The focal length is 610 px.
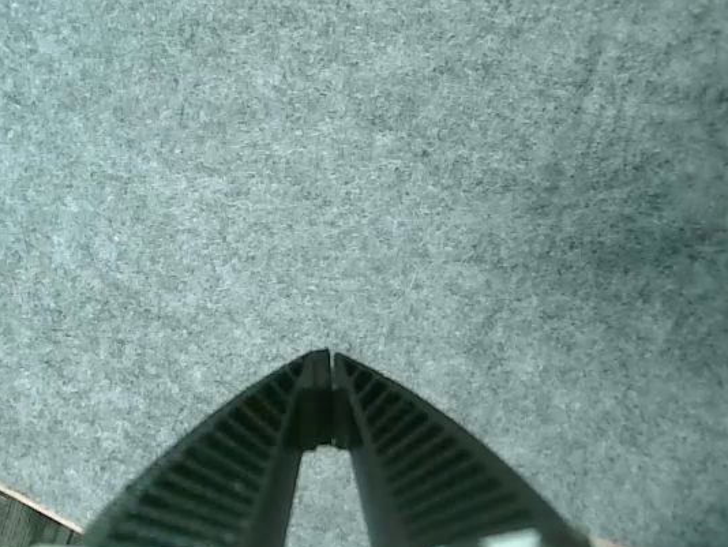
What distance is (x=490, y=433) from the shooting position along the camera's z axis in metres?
0.22

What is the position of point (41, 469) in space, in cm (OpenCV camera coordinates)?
(-13.8, 8.4, 26.6)

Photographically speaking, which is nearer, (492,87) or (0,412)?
(492,87)

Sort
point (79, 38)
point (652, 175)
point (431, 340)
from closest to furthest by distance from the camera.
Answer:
point (652, 175) → point (431, 340) → point (79, 38)

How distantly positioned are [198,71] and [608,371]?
0.19 metres

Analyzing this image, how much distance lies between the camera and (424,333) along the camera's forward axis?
0.22 m

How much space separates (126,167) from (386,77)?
110 mm

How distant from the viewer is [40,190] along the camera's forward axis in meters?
0.26

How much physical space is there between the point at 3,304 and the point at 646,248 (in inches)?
10.05

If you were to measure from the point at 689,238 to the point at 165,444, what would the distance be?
0.688ft

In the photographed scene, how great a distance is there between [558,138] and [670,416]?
0.10 metres

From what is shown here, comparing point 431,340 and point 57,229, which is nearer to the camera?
point 431,340

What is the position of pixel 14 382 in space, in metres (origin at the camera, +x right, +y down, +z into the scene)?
(-0.149, 0.047, 0.265)

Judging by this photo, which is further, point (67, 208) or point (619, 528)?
point (67, 208)

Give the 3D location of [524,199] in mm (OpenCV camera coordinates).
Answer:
(55, -25, 212)

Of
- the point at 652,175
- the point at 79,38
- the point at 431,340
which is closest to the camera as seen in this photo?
the point at 652,175

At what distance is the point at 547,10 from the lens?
206 millimetres

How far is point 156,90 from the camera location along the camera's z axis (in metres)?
0.24

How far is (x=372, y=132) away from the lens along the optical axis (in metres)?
0.22

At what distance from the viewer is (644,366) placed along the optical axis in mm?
206

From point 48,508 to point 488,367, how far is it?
0.20 m

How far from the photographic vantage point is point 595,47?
0.20 m

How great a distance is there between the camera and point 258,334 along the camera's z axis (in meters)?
0.24
